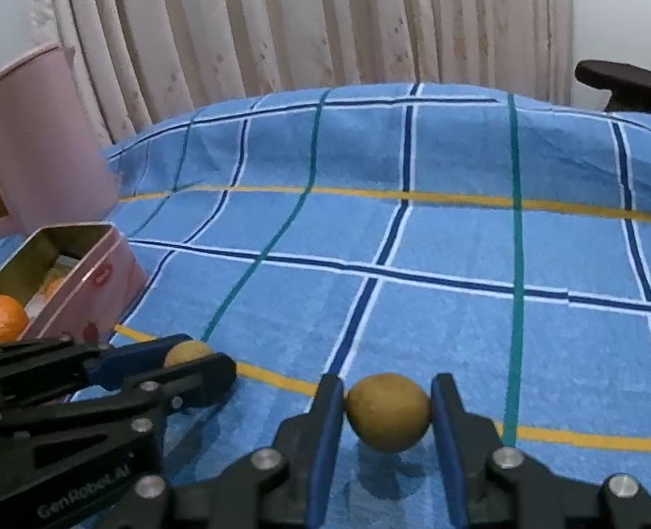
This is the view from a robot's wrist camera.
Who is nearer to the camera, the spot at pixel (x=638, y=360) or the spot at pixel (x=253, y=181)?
The spot at pixel (x=638, y=360)
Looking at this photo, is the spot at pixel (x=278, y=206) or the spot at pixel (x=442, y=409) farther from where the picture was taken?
The spot at pixel (x=278, y=206)
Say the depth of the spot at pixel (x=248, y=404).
~16.2 cm
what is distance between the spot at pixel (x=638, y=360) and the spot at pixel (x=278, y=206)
~25.5 cm
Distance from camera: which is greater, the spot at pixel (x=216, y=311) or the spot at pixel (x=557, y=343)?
The spot at pixel (x=216, y=311)
